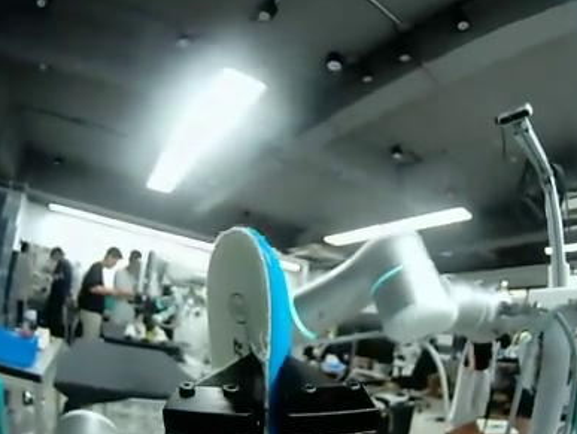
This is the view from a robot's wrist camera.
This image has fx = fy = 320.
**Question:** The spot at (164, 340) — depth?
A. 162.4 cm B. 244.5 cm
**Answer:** B

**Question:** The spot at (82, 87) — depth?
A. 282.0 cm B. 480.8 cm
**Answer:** A

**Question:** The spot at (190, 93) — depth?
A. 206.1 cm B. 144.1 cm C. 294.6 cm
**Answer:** C

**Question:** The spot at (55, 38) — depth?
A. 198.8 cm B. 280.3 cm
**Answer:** A

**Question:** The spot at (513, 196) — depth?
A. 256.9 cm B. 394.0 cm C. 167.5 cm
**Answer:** B

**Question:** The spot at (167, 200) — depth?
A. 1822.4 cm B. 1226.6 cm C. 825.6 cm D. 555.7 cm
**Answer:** D

